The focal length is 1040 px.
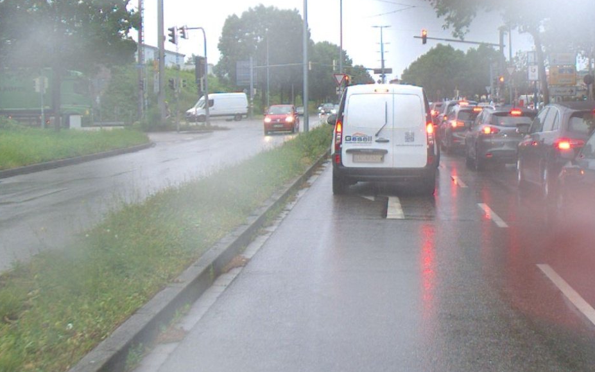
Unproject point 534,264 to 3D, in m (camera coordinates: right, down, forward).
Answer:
(2.24, 0.71, 9.73)

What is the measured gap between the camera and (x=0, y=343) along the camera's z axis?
238 inches

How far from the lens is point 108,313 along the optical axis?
6727 millimetres

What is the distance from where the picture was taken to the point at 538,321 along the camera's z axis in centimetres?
734

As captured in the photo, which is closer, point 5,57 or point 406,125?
point 406,125

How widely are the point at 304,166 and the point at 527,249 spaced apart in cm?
1004

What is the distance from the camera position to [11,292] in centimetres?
738

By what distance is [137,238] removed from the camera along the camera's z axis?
361 inches

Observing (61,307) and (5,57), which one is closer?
(61,307)

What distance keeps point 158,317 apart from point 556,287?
12.1 ft

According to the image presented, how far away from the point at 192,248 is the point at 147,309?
2368 millimetres

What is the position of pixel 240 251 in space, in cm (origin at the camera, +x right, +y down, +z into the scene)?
(-56, 62, 1054)

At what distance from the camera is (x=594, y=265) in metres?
9.50

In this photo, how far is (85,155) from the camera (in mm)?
33994

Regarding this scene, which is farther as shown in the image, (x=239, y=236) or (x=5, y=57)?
(x=5, y=57)

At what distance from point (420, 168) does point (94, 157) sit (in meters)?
20.0

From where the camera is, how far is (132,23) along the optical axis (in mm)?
44370

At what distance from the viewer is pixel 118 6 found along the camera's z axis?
46.5 metres

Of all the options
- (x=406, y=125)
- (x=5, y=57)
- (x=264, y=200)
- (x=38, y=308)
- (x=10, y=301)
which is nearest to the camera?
(x=38, y=308)

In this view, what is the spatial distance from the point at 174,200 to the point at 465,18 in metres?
48.4

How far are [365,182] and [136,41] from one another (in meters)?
28.1

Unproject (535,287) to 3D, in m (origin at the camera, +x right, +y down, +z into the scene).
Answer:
(2.03, 0.83, 8.80)

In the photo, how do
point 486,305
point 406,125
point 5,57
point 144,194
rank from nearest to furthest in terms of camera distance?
point 486,305 → point 144,194 → point 406,125 → point 5,57
